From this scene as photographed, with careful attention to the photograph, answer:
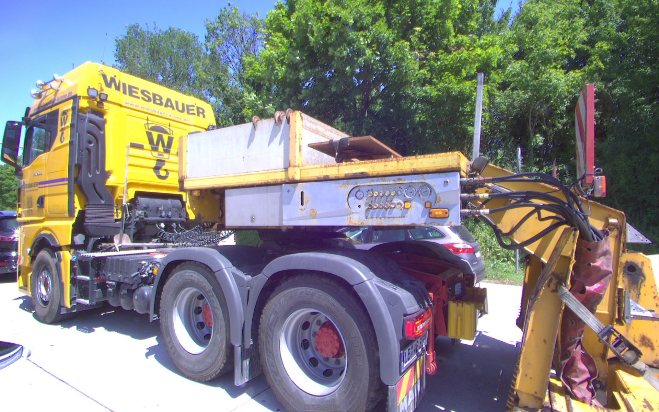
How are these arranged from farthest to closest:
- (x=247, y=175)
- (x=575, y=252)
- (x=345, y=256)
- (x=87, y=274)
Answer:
(x=87, y=274) → (x=345, y=256) → (x=247, y=175) → (x=575, y=252)

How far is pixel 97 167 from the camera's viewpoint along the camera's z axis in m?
4.65

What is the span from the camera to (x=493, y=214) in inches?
74.9

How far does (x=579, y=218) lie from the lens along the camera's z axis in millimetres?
1760

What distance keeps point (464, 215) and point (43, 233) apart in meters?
5.69

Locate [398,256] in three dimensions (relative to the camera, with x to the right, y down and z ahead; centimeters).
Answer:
(76, 47, 373)

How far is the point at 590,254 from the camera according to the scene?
1.73 meters

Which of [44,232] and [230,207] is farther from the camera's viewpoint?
[44,232]

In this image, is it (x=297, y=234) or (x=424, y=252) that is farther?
(x=424, y=252)

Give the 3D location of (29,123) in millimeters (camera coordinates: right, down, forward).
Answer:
(-4871, -1383, 5457)

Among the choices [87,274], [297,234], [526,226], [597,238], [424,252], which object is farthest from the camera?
[87,274]

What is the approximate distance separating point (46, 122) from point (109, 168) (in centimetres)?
173

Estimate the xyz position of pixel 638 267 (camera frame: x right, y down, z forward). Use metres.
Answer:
(1.94, 0.33, 2.12)

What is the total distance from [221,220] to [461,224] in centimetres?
239

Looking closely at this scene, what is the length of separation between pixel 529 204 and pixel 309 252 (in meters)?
2.19

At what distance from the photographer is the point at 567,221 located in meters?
2.06

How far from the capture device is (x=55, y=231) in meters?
4.64

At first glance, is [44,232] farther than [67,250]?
Yes

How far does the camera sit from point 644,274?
2.15 meters

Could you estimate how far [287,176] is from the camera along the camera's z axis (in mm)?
2478

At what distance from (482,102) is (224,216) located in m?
2.58

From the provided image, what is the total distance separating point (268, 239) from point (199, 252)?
1.53 metres

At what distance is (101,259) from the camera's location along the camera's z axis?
437cm
